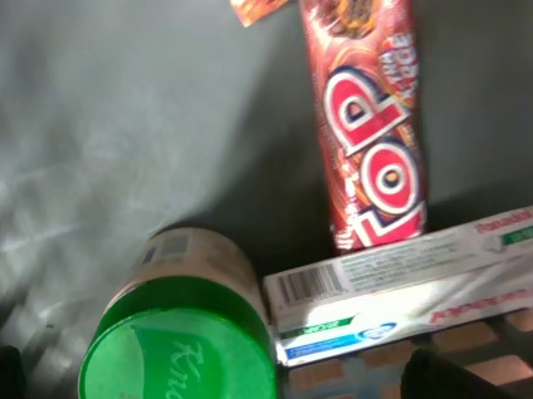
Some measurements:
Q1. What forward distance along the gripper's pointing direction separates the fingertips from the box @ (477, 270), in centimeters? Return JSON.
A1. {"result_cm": 7}

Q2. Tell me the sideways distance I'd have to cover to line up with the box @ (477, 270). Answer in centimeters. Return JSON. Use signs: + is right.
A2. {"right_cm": 11}

